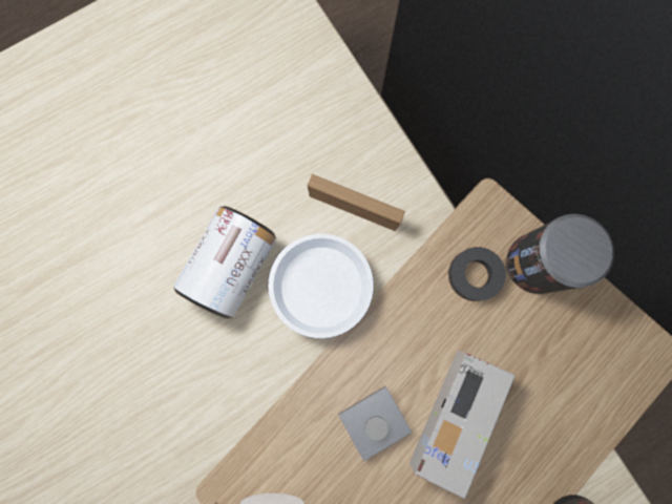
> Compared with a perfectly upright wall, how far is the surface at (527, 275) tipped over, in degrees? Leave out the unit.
0
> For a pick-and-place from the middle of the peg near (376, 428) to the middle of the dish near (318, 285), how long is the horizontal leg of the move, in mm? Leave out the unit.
170
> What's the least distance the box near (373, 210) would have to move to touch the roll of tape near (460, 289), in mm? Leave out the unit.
76
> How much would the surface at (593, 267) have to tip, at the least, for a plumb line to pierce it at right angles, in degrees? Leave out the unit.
0
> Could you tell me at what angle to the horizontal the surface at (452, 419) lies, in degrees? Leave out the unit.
0
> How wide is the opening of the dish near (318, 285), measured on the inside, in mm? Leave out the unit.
108
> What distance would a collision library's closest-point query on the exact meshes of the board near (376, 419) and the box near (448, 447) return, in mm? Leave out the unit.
13
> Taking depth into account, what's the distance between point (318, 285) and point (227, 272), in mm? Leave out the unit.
114
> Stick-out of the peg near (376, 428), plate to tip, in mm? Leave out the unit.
7
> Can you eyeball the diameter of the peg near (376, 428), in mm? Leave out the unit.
25
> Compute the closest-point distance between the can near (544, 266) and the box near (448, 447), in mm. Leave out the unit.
98
